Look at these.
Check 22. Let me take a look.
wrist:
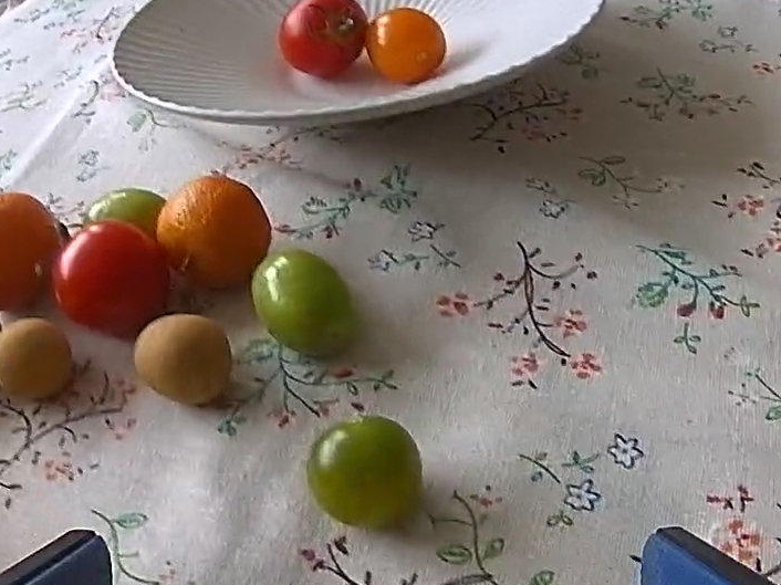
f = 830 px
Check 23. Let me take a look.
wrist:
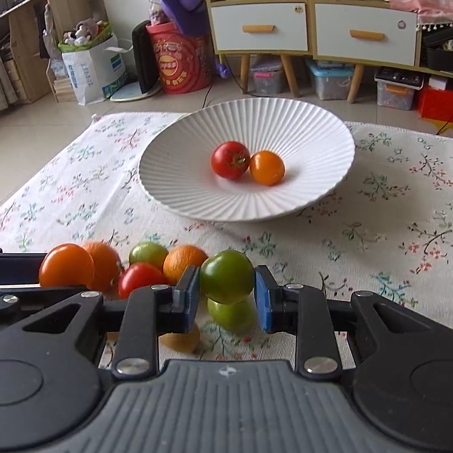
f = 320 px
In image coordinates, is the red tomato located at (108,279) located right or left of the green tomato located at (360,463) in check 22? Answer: left
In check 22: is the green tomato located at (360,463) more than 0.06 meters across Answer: no
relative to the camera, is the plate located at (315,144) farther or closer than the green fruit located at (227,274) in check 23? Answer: farther
